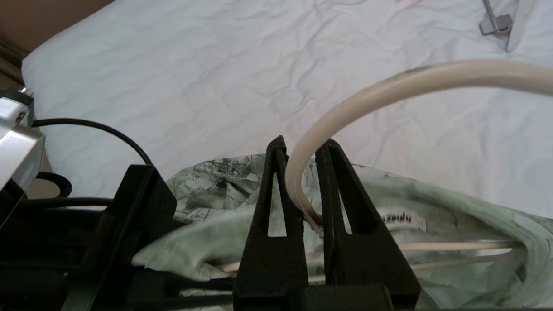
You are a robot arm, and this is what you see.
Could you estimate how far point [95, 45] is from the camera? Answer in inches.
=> Close to 27.1 inches.
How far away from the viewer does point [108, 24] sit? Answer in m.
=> Point [108, 24] sits about 0.712 metres away.
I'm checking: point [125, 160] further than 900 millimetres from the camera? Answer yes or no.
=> no
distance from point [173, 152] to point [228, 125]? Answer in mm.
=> Around 112 millimetres, point to point.
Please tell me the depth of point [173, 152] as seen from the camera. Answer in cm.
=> Depth: 54.4 centimetres.
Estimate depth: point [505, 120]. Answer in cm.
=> Somewhere near 48.5 centimetres.
